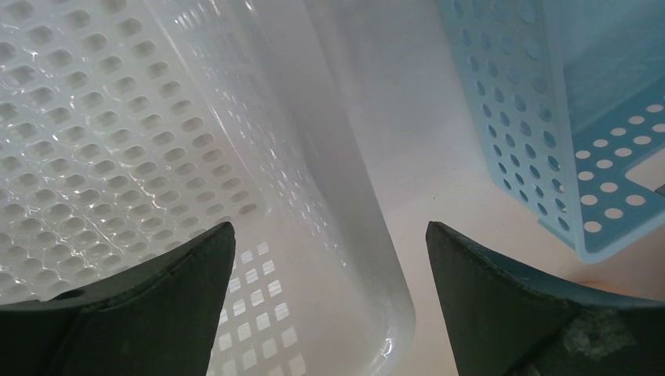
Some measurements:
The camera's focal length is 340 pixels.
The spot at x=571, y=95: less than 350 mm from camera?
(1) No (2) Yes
(2)
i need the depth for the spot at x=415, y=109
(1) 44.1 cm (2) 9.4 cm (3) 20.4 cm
(3)
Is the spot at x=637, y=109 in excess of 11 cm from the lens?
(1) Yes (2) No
(1)
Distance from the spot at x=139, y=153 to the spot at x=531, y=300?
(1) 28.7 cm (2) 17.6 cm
(2)
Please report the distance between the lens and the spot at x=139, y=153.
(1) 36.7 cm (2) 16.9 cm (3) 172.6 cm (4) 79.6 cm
(2)
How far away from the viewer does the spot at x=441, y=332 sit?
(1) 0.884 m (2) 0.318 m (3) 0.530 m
(2)
